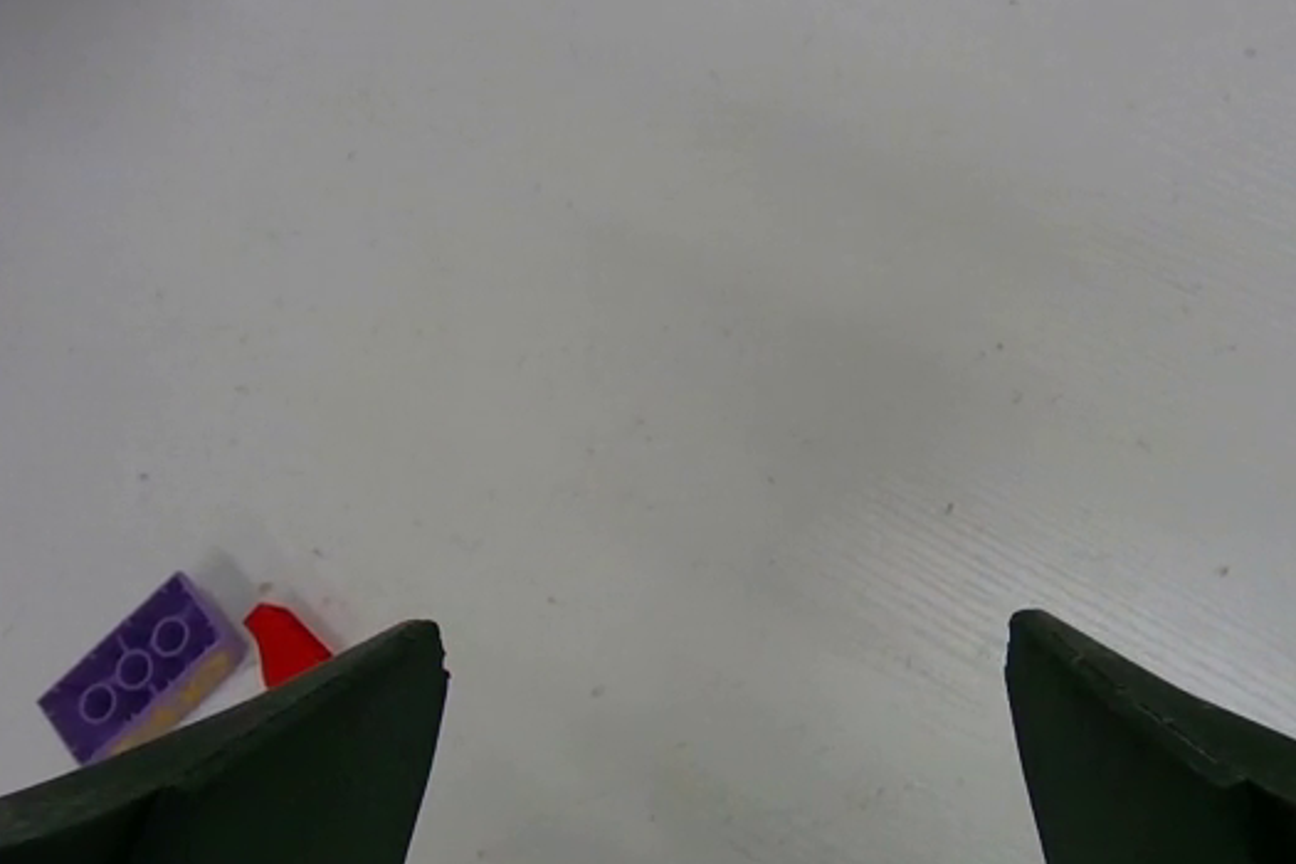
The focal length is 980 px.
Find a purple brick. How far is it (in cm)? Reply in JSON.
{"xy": [174, 650], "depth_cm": 32.3}
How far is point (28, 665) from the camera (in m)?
0.352
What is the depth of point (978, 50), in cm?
35.8
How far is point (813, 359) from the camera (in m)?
0.339
